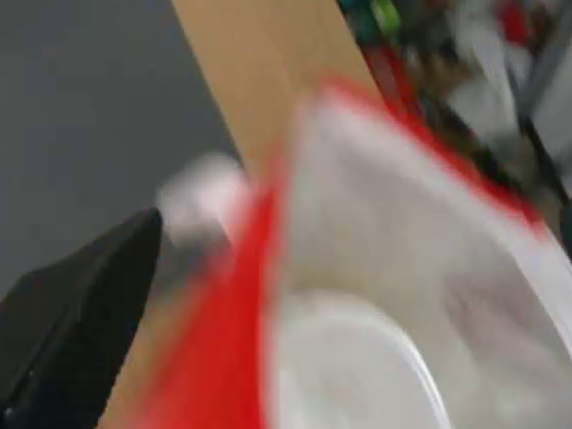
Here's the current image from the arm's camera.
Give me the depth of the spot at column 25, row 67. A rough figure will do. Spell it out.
forty-five centimetres
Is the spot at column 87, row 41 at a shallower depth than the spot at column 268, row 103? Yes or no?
yes
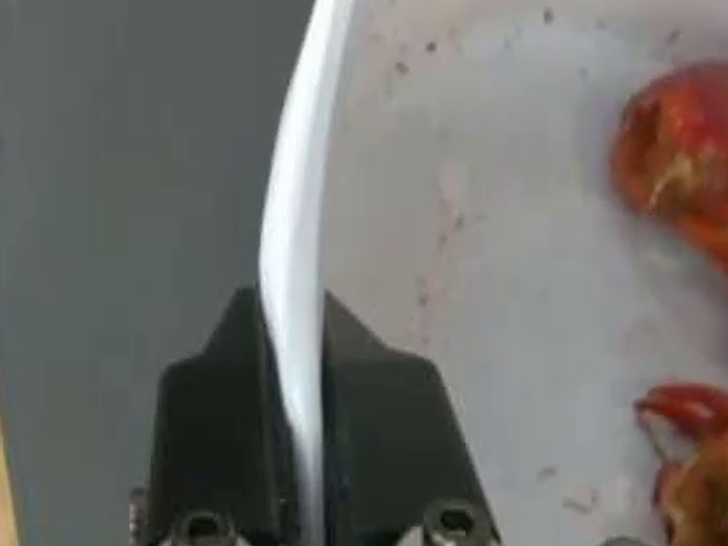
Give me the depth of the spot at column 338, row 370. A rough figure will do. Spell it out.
twelve centimetres
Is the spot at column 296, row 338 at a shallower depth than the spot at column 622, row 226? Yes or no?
yes
